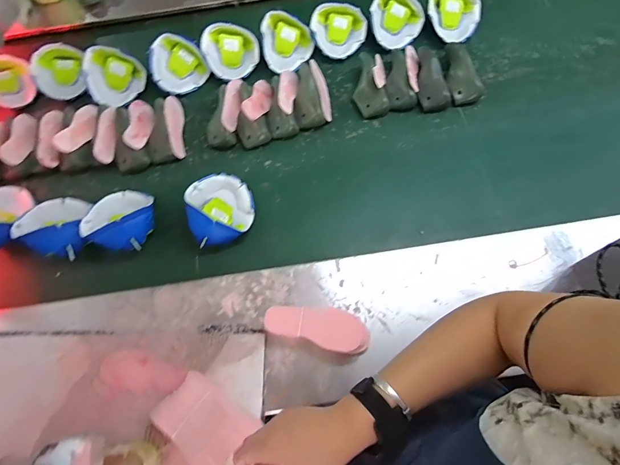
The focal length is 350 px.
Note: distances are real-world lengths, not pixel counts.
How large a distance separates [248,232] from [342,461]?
0.461 metres

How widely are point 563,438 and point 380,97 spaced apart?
716 millimetres

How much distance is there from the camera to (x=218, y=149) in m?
0.799

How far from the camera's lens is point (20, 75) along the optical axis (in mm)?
905

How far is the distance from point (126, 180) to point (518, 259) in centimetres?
82.6

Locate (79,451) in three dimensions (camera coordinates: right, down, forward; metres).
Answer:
(-0.301, 0.285, 0.452)

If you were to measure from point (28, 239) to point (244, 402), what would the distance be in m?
0.504

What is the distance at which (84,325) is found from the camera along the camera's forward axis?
61.9 cm

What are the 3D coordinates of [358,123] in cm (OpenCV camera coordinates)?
(11.3, -25.3, 80.6)

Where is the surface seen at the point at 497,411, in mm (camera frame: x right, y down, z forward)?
(156, 149, 288)

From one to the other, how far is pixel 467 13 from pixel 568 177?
1.621 feet

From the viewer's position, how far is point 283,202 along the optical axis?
731mm

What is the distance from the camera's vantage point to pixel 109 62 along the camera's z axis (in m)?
0.845

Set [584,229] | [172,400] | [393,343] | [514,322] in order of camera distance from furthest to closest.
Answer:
[584,229], [393,343], [172,400], [514,322]

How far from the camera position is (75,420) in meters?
0.567

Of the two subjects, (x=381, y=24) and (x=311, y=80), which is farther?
(x=381, y=24)

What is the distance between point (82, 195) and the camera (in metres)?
0.767

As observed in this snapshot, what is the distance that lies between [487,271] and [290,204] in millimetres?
401

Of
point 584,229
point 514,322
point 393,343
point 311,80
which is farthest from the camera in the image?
point 311,80

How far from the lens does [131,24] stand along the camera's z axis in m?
1.003

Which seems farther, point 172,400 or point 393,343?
point 393,343

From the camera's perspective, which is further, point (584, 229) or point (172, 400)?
point (584, 229)

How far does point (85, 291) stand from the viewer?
0.688 metres
